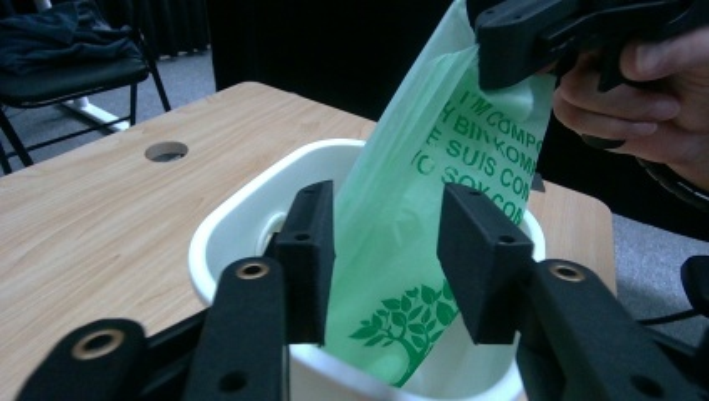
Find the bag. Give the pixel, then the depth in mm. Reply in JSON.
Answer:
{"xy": [402, 251], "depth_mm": 142}

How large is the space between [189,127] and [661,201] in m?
1.394

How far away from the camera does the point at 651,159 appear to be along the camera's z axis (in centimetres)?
22.3

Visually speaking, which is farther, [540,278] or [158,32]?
[158,32]

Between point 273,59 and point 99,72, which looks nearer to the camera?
point 99,72

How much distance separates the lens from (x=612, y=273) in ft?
1.220

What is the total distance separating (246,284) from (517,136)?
0.411 ft

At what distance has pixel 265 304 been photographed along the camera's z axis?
0.064 metres

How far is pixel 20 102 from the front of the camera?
90.5cm

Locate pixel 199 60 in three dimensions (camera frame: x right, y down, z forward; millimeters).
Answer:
(-1004, -908, 2342)

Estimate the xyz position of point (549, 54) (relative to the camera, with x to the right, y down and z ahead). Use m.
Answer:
(0.069, -0.052, 0.128)

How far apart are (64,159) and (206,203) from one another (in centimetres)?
18.8

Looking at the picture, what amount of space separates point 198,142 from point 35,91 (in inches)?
30.53

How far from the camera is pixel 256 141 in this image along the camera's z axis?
19.49 inches

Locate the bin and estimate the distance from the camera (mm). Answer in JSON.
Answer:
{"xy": [243, 208], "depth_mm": 157}

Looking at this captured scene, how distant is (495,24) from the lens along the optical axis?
0.397 ft

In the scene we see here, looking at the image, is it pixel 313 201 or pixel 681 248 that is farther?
pixel 681 248

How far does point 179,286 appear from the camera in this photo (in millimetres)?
301

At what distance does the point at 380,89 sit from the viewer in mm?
1410
